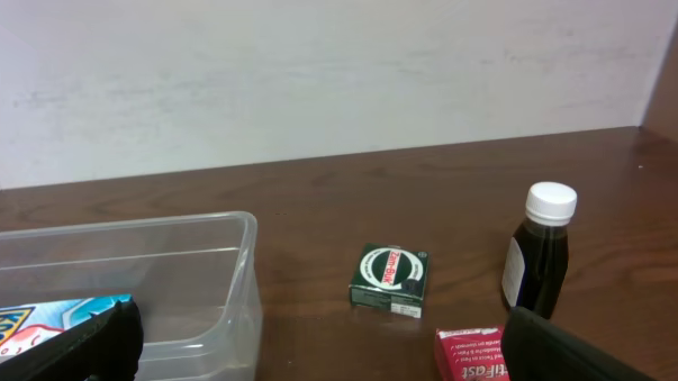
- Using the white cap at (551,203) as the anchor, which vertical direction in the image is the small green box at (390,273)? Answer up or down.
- Down.
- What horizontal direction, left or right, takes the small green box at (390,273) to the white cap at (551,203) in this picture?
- Right.
